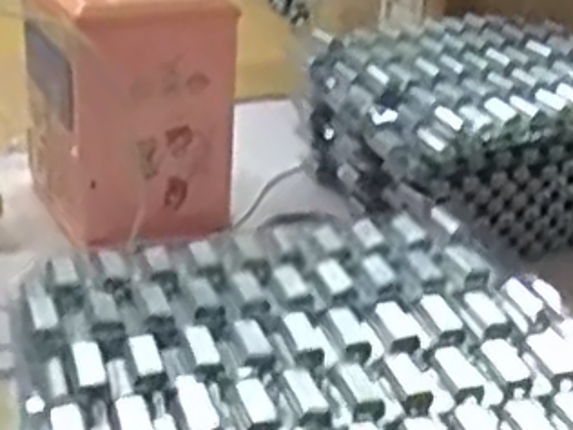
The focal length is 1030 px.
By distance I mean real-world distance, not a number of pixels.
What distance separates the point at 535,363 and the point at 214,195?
36.3 centimetres

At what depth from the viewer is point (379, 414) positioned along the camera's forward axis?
1.384 ft

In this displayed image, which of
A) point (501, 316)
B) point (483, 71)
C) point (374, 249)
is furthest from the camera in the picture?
point (483, 71)

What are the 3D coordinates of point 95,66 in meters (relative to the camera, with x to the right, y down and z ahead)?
(-0.127, -0.099, 0.689)

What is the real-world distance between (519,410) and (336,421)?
7.8 cm

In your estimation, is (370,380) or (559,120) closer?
(370,380)

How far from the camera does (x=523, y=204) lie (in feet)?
2.46

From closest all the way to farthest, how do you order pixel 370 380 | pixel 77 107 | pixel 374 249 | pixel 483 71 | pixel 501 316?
pixel 370 380, pixel 501 316, pixel 374 249, pixel 77 107, pixel 483 71

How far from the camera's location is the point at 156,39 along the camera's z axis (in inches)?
27.27

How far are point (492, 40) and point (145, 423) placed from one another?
1.775ft

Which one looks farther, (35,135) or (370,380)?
(35,135)

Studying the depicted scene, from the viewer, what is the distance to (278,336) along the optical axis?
46.8 cm

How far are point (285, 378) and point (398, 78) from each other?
374mm

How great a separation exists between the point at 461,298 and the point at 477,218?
0.786 feet

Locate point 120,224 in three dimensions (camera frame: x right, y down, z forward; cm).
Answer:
(-11.8, 0.6, 74.0)

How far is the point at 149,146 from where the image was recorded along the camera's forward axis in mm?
720

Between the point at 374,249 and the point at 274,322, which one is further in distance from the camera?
the point at 374,249

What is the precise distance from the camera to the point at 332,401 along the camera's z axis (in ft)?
1.40

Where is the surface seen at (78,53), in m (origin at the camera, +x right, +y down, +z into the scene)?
(-0.136, -0.106, 0.680)

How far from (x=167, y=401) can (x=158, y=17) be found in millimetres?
338

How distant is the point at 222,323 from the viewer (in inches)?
18.74

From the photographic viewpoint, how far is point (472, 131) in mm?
701

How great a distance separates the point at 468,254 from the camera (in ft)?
1.78
